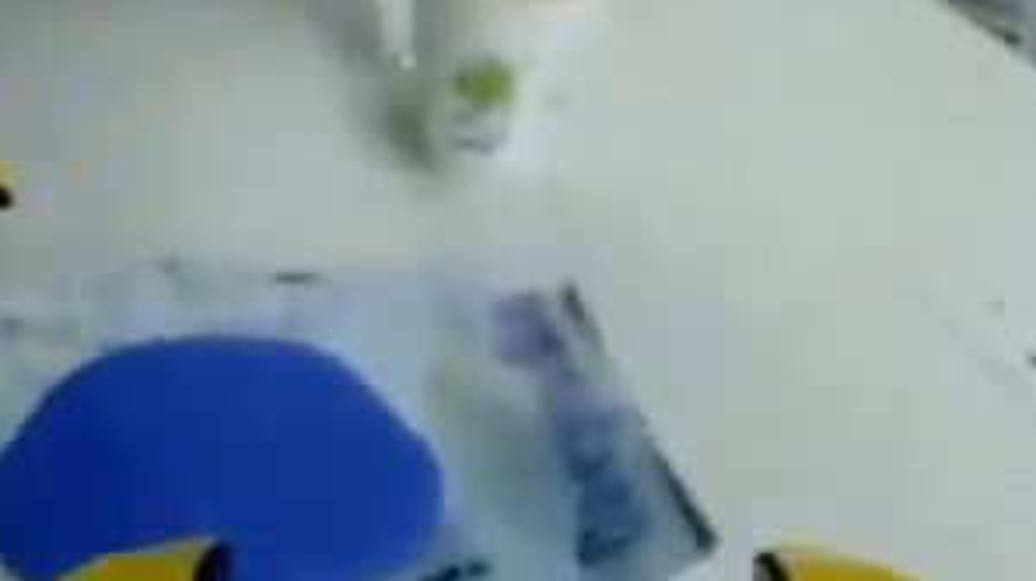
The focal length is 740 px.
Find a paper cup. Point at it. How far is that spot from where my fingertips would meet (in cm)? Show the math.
Where the fingertips would meet: at (540, 532), depth ≈ 12.8 cm
Paper cup: at (502, 15), depth ≈ 24.6 cm
Forward = object depth - fingertip depth = 24.6 - 12.8 = 11.8 cm
Right of the fingertips ≈ -0.3 cm
Down from the fingertips ≈ -12.8 cm
Straight-line distance = √(forward² + right² + down²) = √(11.8² + (-0.3)² + (-12.8)²) = 17.4 cm
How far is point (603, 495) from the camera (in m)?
0.163
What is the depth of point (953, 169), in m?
0.385
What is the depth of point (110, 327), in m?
0.189
